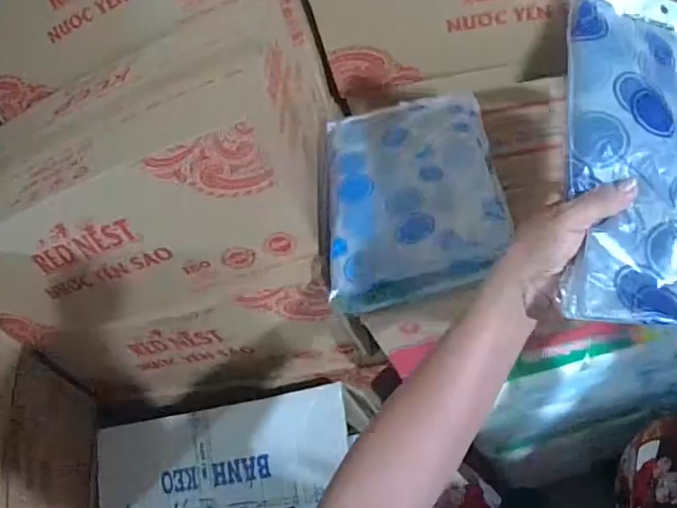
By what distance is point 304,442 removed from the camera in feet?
2.381

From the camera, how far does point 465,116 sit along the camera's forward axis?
70.0 centimetres

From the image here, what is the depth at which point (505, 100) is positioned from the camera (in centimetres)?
73.5

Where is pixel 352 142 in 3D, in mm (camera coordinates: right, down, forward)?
(15, -146, 711)

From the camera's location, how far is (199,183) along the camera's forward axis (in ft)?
1.790

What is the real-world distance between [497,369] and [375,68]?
22.64 inches

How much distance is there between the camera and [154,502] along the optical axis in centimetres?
75.6

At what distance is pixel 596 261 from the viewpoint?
1.059ft

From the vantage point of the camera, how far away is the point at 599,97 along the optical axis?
0.343 m

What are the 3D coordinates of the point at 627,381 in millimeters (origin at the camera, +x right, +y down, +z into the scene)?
(388, 182, 644)

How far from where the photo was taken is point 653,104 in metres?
0.337

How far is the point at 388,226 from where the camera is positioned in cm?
59.4

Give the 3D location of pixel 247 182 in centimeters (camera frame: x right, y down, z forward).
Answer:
(-9.7, -7.1, 54.7)
